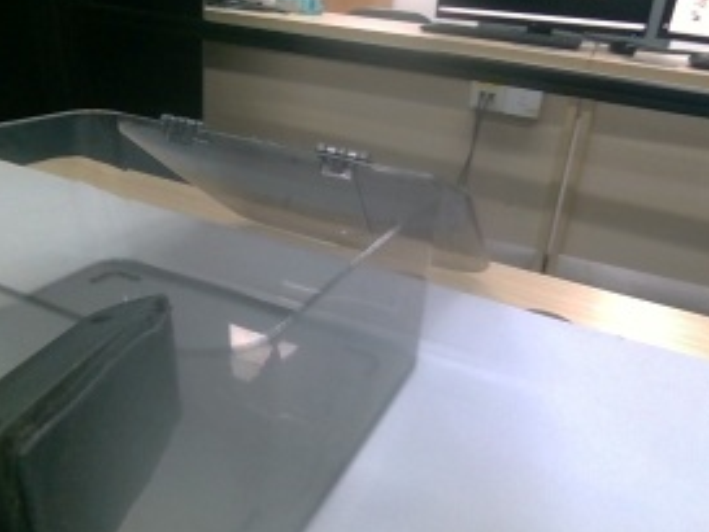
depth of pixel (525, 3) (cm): 156.2
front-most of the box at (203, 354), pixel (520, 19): box at (203, 354)
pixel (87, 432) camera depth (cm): 6.8
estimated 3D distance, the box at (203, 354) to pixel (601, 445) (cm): 19.4
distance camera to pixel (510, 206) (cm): 145.6
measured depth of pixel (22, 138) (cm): 31.8
